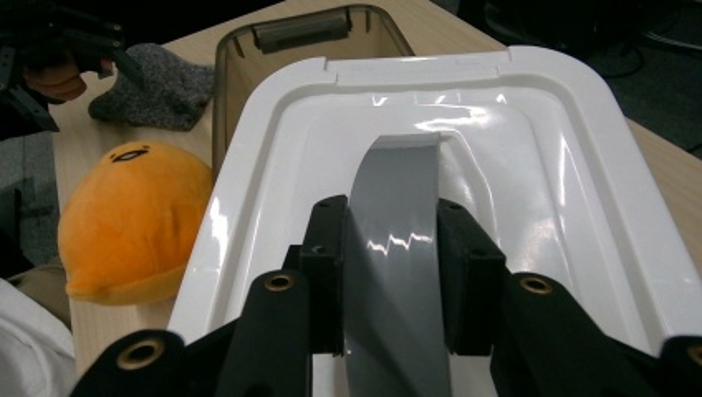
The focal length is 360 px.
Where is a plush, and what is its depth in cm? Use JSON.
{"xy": [133, 214], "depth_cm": 25.8}
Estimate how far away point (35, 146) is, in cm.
150.5
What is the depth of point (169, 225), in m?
0.264
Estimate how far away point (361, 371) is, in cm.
7.5
